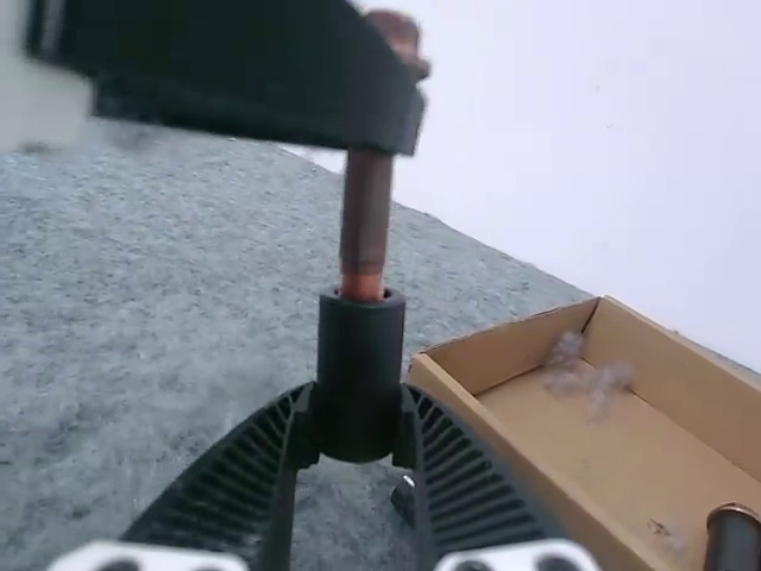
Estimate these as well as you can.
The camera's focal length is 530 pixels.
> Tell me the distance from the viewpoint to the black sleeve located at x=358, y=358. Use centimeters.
Approx. 11.3 cm.
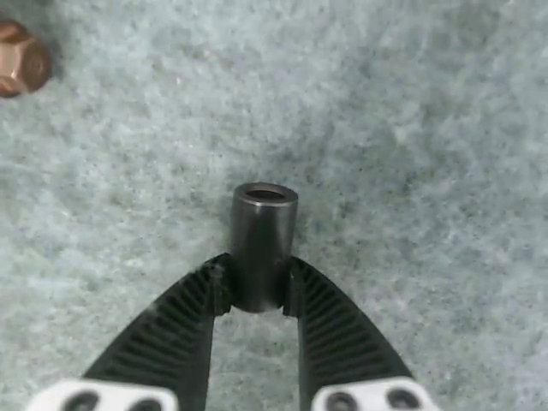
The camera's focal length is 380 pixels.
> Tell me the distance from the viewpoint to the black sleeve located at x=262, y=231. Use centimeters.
Approx. 10.6 cm.
